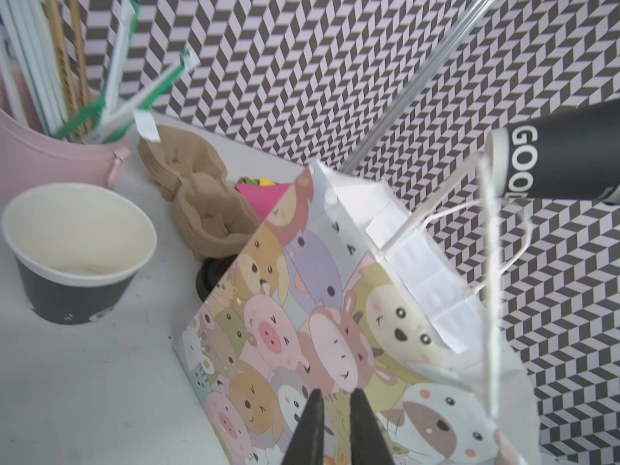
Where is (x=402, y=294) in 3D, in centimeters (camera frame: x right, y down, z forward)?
(4.9, 3.0, 12.9)

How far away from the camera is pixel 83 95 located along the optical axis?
0.978ft

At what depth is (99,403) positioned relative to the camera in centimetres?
24.3

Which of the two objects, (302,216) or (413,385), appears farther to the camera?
(302,216)

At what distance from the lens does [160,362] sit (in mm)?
289

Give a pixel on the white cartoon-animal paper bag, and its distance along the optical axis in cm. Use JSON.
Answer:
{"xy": [294, 322], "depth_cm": 17.8}

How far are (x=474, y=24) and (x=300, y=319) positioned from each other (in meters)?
0.887

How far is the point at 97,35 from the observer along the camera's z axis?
18.19 inches

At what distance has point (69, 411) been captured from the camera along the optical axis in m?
0.230

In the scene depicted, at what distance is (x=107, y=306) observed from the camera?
10.01 inches

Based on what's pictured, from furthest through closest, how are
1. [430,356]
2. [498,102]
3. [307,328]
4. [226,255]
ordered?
[498,102]
[226,255]
[307,328]
[430,356]

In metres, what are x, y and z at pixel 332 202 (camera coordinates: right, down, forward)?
(0.014, -0.015, 0.149)

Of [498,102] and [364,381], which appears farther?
[498,102]

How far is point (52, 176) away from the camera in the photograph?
0.907 feet

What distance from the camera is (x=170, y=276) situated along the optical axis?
0.358m

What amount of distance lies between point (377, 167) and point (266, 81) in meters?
0.439

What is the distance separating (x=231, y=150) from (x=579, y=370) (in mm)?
880

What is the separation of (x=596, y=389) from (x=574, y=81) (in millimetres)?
617
